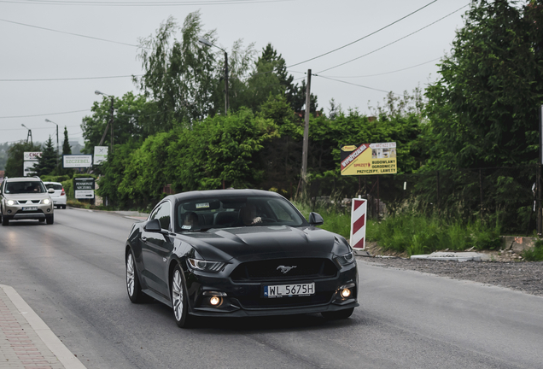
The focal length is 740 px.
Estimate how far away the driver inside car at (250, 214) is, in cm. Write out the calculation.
Opposite edges: (249, 203), (249, 225)
Actual size ≈ 26.2 cm
Size in pixels = 225 - 203 = 22 px
Depth = focal length × actual size / size in pixels = 740 × 26.2 / 22 = 881.3 cm
